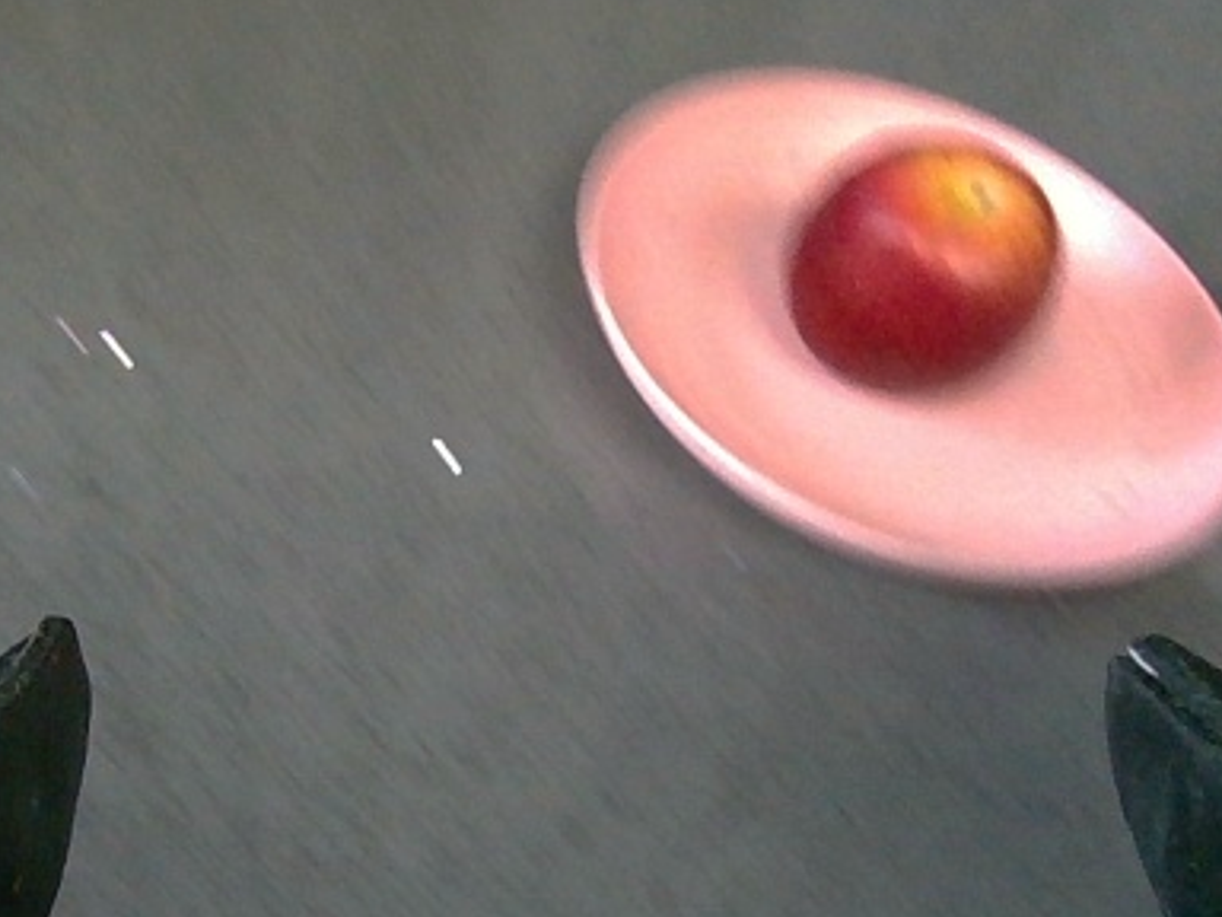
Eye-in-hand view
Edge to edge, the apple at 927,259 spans 81 millimetres.
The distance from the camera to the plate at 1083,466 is 398 millimetres.
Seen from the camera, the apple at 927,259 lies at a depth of 366 millimetres.
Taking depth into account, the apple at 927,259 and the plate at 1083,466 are 92 millimetres apart.
